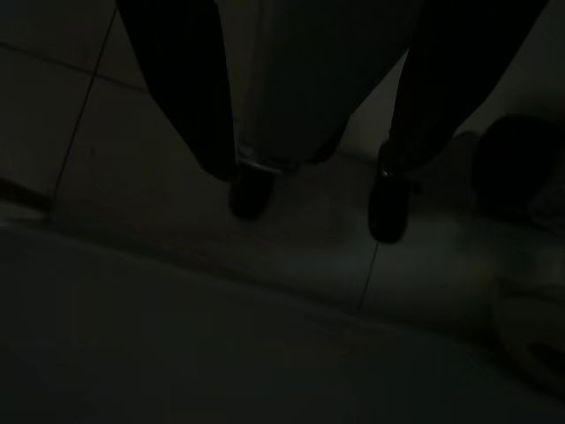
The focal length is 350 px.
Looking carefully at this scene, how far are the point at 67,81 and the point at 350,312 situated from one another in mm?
606

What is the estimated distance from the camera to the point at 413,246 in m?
0.621

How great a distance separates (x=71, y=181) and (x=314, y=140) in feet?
1.642

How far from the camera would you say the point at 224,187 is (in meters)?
0.592

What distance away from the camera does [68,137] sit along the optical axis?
577 millimetres

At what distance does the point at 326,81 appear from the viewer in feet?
0.535

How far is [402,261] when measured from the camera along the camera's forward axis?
0.618 metres

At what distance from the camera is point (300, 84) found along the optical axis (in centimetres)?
17.0

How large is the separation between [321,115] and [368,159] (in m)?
0.441

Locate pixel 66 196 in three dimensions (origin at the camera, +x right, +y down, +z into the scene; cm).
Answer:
(-35.6, -3.6, 57.0)

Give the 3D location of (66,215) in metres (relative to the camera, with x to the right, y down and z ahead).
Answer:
(-0.354, -0.004, 0.568)

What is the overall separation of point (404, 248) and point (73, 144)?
59.4cm

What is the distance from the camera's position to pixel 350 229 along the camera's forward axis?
0.610 meters

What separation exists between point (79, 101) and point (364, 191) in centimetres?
50.9

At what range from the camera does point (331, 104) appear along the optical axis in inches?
7.22

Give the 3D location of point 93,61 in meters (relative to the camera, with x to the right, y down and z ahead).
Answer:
(-0.321, -0.265, 0.585)

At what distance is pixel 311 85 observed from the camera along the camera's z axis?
0.553 ft
